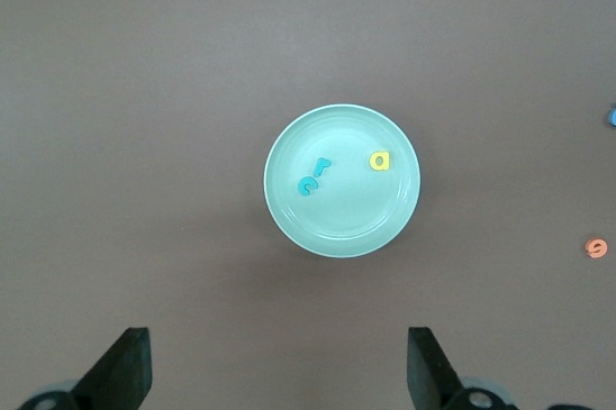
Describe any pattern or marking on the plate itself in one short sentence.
The plate is plain, with a raised rim and a faint circular ridge inside it.

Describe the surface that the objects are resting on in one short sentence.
The objects are resting on a plain, flat, grey-brown surface.

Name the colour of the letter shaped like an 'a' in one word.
Yellow

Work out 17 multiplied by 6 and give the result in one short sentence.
17 multiplied by 6 is 102.

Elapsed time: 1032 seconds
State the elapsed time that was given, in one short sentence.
The elapsed time is 1032 seconds.

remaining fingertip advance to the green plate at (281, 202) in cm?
39.9 centimeters

